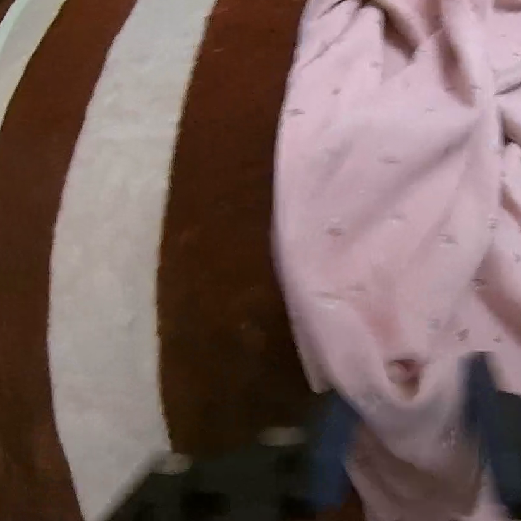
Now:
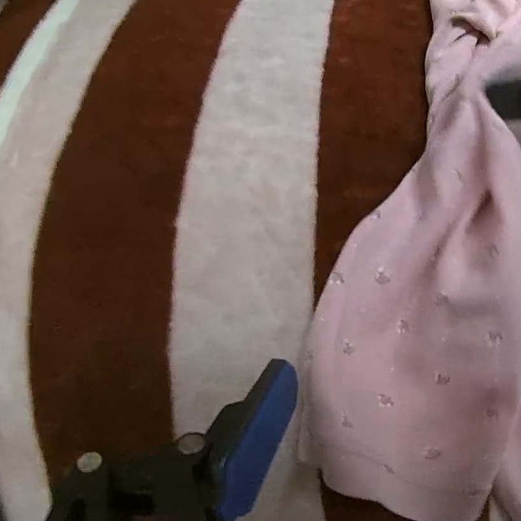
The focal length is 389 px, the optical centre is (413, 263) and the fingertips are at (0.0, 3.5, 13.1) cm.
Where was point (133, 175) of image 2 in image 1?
[29, 191]
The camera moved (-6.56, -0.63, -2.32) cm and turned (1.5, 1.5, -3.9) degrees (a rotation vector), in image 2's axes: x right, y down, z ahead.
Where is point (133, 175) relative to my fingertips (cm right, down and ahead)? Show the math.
In image 1: (29, 191)
Lens distortion: too large to triangulate
Estimated depth ≈ 13.5 cm
Right of the camera ≈ -12.3 cm
Down from the camera ≈ -3.8 cm
From the fingertips = (right, down, depth) − fingertips = (-12.3, -3.8, 13.5) − (0.0, 3.5, 13.1) = (-12.3, -7.3, 0.4) cm
Between the fingers? no
